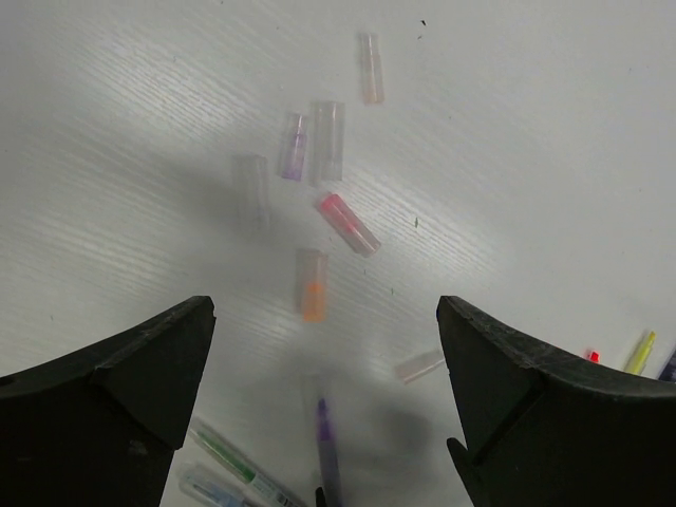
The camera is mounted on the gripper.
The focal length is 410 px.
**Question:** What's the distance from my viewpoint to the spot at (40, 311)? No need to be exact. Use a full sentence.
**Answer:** The spot at (40, 311) is at a depth of 200 millimeters.

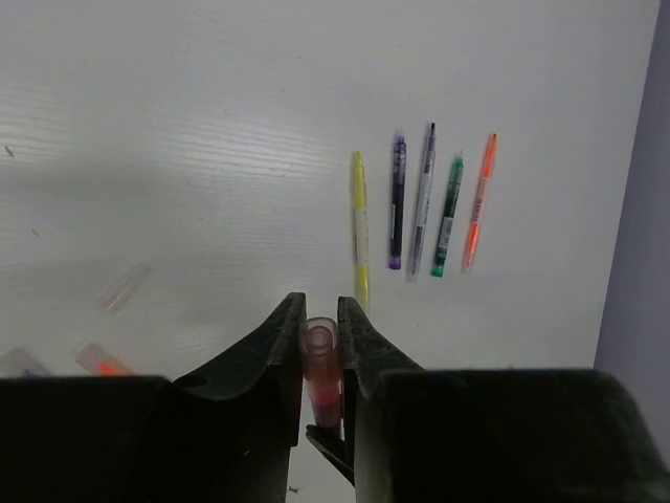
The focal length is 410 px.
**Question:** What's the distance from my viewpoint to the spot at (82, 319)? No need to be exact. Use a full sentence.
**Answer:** The spot at (82, 319) is at a depth of 241 millimeters.

